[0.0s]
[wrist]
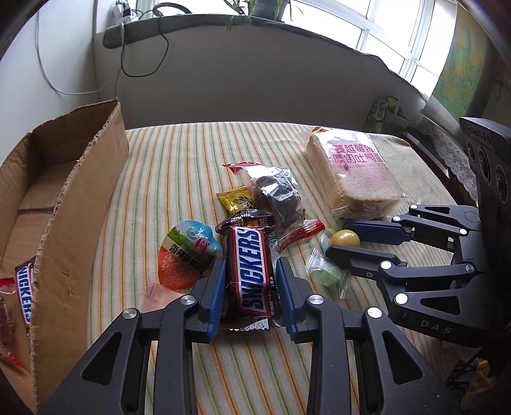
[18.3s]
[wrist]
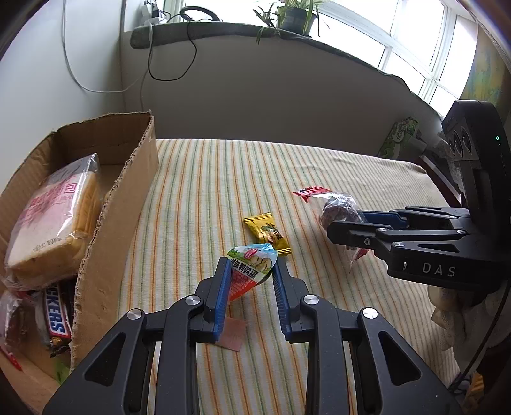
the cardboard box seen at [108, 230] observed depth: 9.0 cm.
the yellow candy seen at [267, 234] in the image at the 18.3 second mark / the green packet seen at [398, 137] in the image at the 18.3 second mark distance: 91.1 cm.
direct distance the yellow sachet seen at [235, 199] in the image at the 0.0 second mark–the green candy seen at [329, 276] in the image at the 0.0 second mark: 9.2 cm.
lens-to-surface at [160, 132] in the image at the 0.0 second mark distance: 21.2 cm.
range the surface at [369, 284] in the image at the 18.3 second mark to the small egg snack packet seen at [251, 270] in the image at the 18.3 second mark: 12.2 cm.
